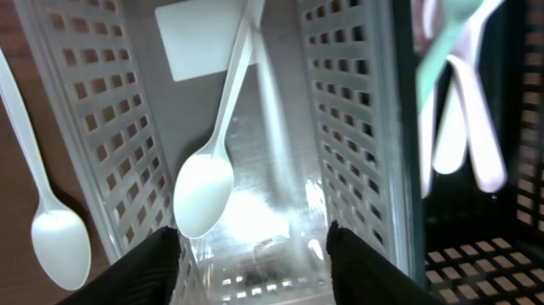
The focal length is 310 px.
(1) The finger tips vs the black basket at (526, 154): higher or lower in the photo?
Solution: Lower.
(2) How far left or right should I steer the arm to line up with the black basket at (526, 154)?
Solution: Right by 18.5 cm.
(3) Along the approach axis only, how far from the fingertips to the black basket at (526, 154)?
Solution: 10.9 cm.
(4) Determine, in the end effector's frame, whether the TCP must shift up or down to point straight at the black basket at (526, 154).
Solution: Down.
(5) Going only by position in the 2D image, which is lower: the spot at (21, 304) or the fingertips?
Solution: The spot at (21, 304).
